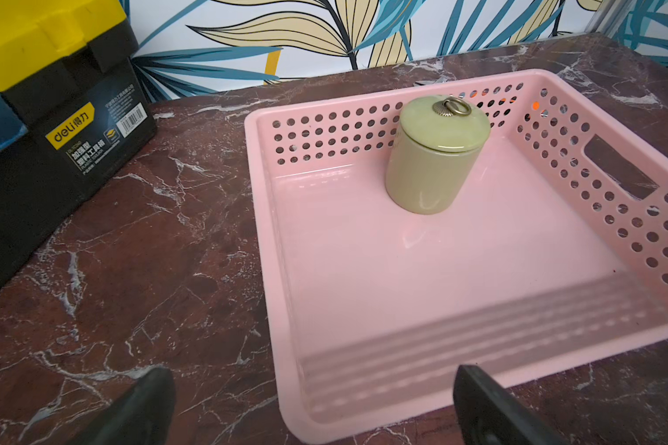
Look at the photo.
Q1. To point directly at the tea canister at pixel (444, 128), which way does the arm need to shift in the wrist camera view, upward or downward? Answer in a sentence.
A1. That's a move up.

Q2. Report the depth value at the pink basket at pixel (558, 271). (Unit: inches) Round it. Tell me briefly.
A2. Estimated at 11 inches.

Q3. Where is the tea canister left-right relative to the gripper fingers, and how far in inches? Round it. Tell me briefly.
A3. From here, 4 inches to the right.

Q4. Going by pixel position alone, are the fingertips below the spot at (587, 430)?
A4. No.

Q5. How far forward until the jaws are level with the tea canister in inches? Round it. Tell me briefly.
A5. 8 inches from the fingertips.

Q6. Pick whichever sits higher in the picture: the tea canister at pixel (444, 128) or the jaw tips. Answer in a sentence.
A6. In the picture, the tea canister at pixel (444, 128) appears higher than the jaw tips.

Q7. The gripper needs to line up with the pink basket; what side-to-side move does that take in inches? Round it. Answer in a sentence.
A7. That's 9 inches to the right.

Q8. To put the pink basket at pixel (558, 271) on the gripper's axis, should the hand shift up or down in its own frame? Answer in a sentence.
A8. Move down.

